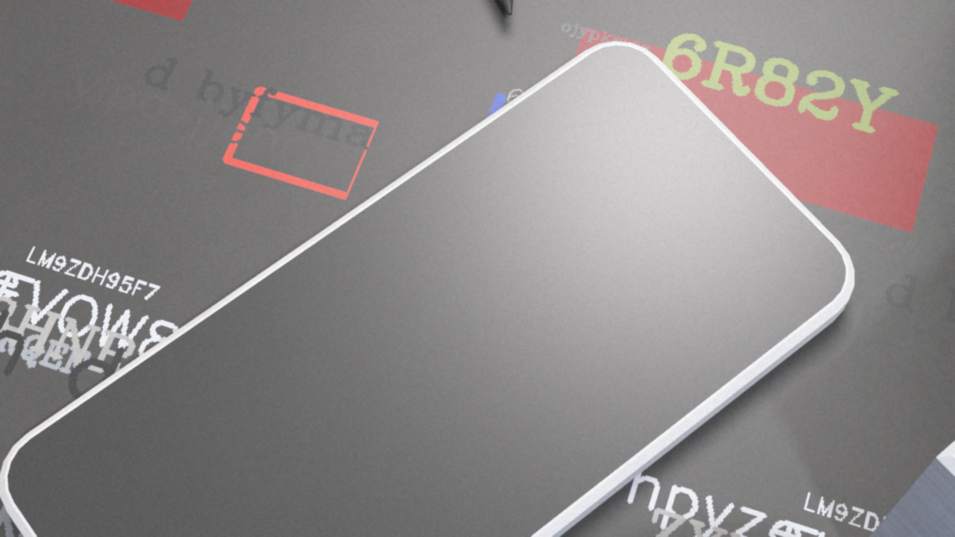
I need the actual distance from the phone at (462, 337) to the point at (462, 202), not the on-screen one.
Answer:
Looks like 1.1 inches.
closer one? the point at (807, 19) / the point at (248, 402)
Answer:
It's the point at (248, 402).
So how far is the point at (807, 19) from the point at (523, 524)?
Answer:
Roughly 5.2 inches.
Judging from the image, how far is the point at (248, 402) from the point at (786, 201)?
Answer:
4.5 inches or so.
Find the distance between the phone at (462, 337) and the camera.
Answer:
The camera is 11.7 inches from the phone at (462, 337).
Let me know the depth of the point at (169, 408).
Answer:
Close to 11.5 inches.
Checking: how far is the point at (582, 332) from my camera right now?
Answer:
Estimated at 11.7 inches.
